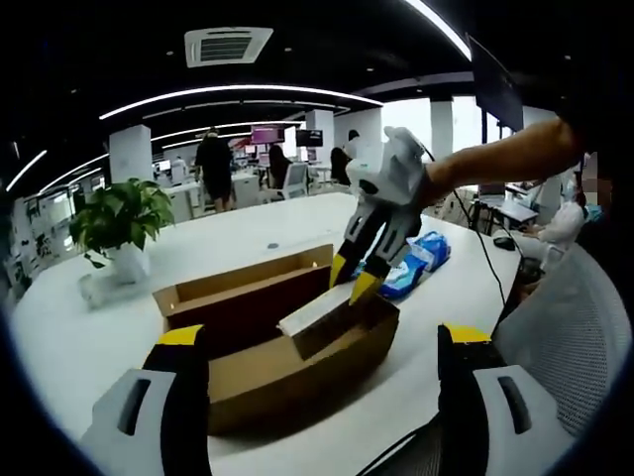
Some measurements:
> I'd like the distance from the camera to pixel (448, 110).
Approx. 12.1 ft.
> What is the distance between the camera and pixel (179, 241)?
Approx. 2.3 ft.
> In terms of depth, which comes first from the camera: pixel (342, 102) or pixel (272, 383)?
Pixel (272, 383).
